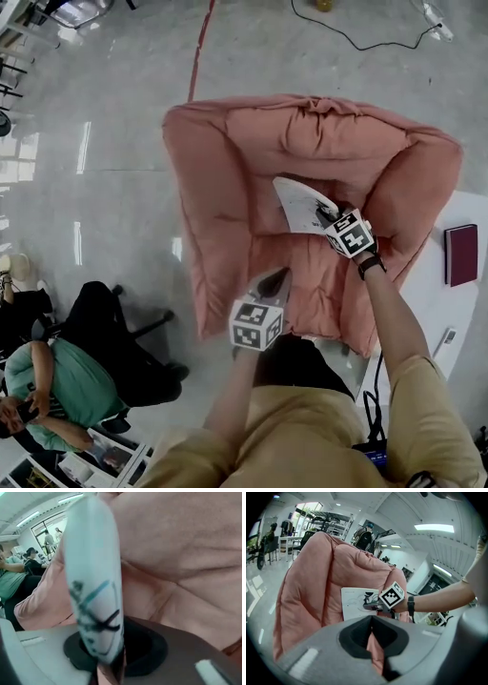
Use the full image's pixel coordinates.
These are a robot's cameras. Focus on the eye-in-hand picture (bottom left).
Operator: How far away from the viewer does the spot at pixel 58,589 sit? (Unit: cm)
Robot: 24.8 cm
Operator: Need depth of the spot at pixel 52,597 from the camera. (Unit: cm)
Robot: 24.0 cm
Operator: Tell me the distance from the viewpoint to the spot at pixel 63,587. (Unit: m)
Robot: 0.253 m
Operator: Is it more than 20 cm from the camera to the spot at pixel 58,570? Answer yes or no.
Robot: yes
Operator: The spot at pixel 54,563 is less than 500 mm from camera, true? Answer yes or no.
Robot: yes
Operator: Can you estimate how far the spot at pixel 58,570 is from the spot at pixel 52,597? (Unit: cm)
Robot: 10.7 cm
